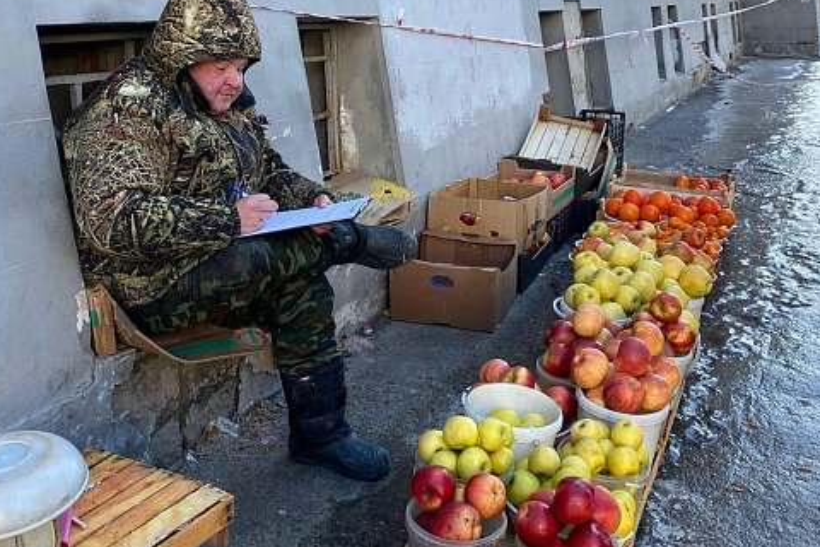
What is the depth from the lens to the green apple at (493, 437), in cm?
297.1
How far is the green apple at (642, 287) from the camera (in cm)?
455.1
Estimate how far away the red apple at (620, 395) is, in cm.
339.5
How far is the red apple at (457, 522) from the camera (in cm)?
258.4
